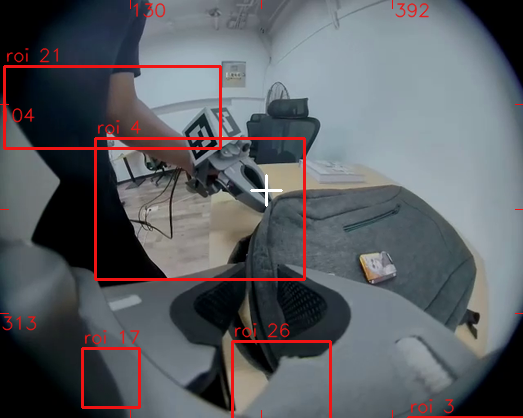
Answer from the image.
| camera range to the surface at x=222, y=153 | 0.171 m |
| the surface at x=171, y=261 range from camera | 0.850 m |
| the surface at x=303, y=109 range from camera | 0.673 m |
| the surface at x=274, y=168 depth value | 0.506 m |
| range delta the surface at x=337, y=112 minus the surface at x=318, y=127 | 0.102 m |
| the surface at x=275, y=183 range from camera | 0.391 m |
